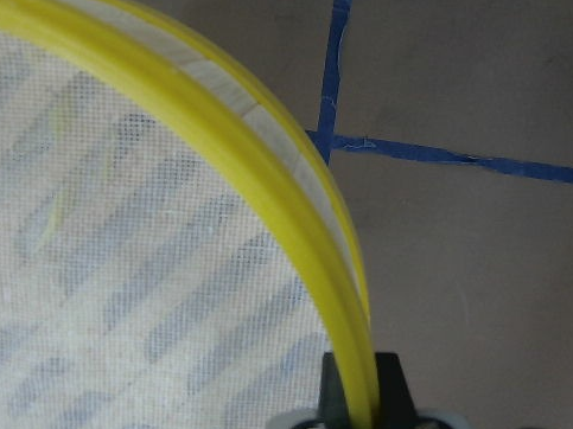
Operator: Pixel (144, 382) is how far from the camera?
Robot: 167 millimetres
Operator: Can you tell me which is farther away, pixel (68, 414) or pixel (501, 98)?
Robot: pixel (501, 98)
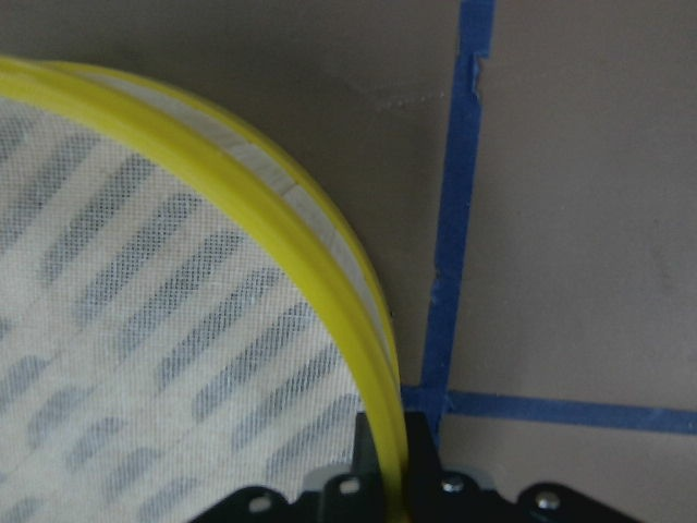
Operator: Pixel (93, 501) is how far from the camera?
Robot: 172 millimetres
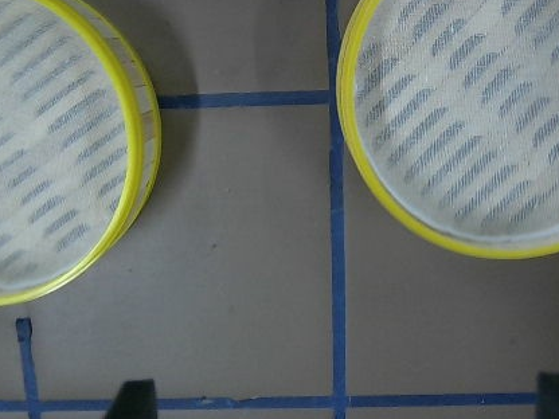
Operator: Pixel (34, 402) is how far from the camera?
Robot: 518 millimetres
